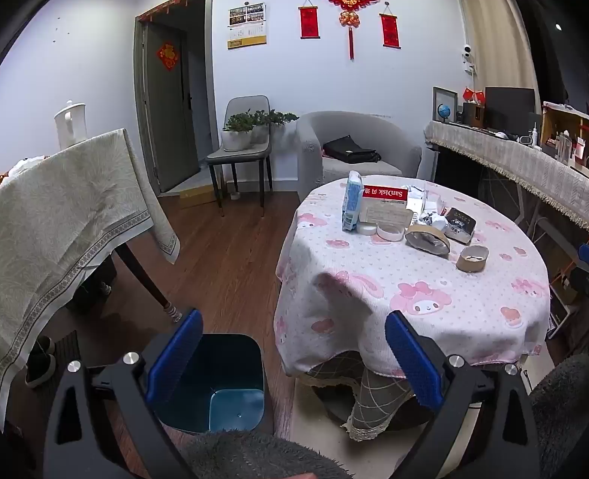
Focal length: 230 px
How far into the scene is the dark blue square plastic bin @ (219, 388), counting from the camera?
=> 566 mm.
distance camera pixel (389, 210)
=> 295 mm.
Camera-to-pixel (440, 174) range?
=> 1413 mm.
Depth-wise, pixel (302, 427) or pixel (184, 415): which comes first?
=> Pixel (184, 415).
